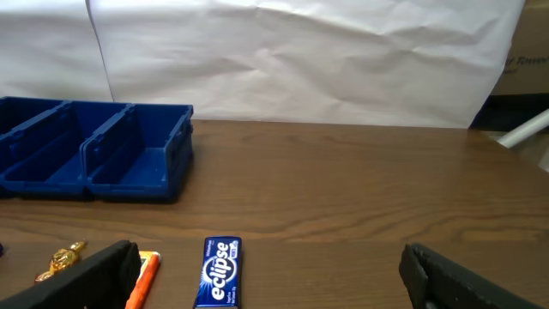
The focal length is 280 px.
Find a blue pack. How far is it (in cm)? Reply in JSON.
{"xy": [221, 266], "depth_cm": 26.6}
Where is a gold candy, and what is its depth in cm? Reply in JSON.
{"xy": [65, 257], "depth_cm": 27.3}
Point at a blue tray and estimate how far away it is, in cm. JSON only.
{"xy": [109, 149], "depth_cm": 37.6}
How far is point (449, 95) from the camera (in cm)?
62.4
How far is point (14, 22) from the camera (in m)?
0.498
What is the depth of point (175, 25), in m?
0.502
